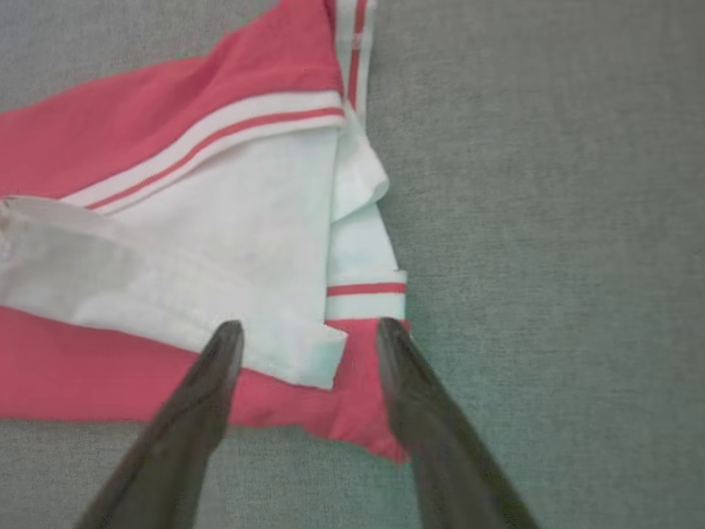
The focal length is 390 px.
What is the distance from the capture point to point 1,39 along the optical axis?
195 mm

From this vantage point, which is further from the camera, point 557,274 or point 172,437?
point 557,274

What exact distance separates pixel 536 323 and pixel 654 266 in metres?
0.05

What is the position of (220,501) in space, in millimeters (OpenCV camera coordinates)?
(-55, 100, 150)

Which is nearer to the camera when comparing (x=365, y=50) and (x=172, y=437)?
(x=172, y=437)

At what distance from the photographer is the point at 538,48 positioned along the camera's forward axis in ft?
0.55

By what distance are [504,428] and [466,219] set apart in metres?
0.08

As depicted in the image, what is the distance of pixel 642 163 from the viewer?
15.7cm

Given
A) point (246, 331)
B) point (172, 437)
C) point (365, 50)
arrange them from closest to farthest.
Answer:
point (172, 437) < point (246, 331) < point (365, 50)

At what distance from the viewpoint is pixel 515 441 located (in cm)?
14.6

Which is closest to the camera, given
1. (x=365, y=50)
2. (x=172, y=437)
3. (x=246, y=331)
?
(x=172, y=437)

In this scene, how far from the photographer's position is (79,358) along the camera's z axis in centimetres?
15.5

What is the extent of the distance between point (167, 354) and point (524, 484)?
14.6 cm

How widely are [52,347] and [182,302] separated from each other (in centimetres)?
7.7

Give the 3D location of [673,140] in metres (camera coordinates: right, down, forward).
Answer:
(0.117, -0.045, 0.158)

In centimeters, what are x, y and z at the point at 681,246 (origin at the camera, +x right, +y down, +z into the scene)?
(11.7, -0.6, 15.2)

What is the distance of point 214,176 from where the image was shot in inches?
5.66

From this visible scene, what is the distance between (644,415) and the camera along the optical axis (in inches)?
5.65

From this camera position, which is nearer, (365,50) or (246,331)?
(246,331)

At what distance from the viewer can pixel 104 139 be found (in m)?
0.16

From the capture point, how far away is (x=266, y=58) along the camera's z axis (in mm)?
152

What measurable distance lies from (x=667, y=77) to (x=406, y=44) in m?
0.10

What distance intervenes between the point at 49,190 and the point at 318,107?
122 mm
